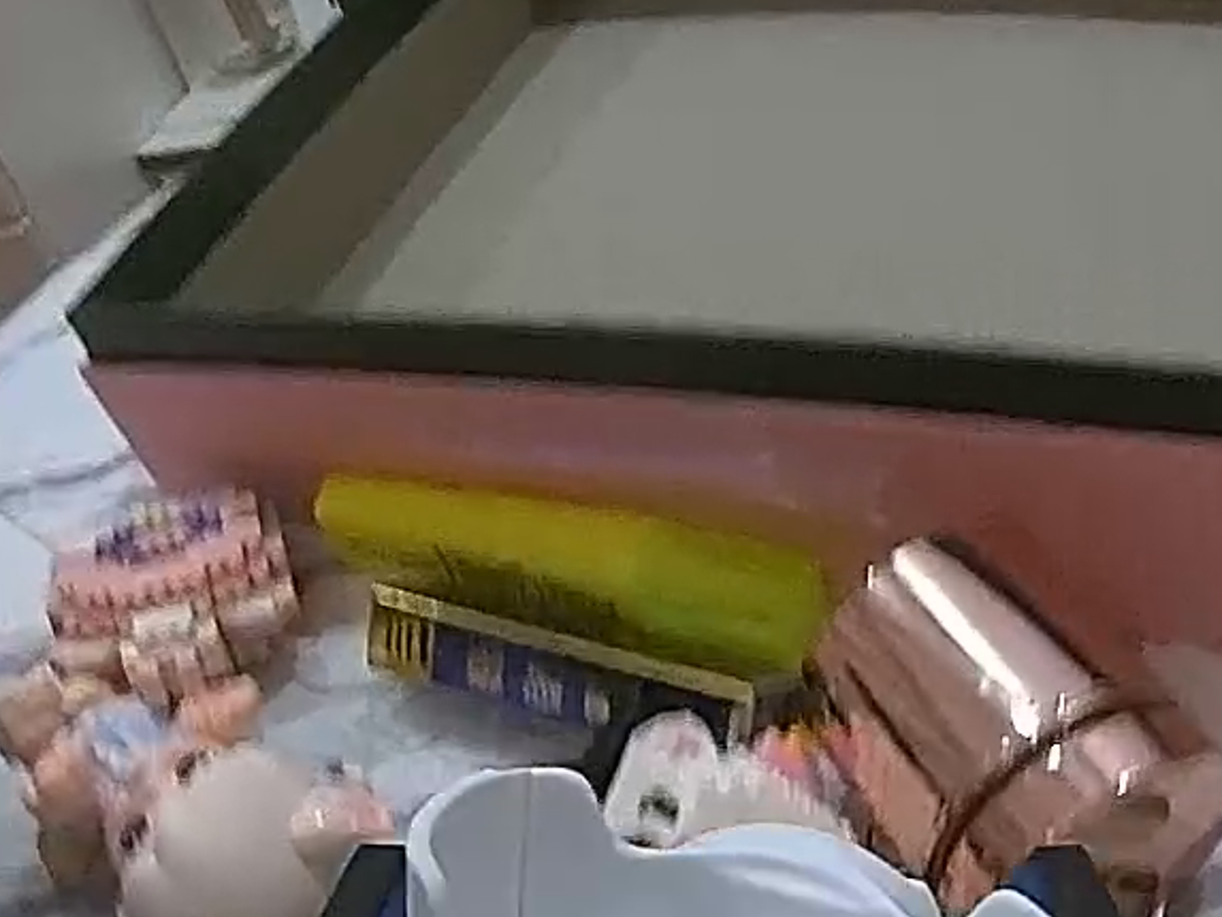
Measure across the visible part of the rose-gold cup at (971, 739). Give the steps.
Actual size ≈ 6.4 cm
Opposite edges: (823, 630), (1176, 889)
Apparent size = sqrt((1176 - 823)^2 + (889 - 630)^2) = 438 px
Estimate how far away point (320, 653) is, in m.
0.254
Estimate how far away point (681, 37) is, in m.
0.386
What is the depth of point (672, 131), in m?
0.350
